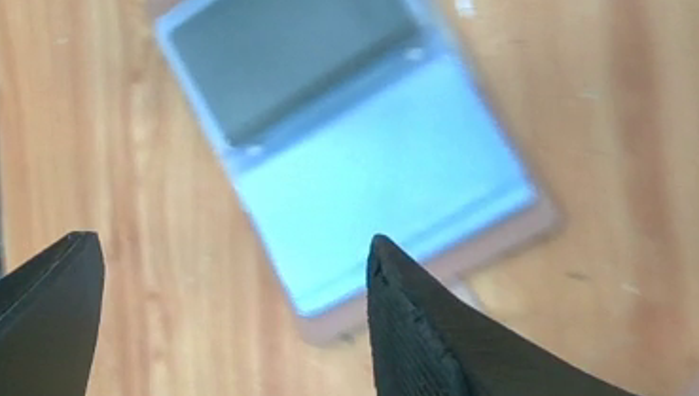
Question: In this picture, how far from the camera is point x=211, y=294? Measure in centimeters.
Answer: 33.1 cm.

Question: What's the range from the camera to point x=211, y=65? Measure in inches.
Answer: 12.5 in.

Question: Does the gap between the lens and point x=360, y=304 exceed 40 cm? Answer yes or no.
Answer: No.

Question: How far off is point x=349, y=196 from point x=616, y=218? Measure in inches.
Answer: 3.7 in.

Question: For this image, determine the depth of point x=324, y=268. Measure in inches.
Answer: 12.1 in.

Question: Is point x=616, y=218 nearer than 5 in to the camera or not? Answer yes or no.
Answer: No.

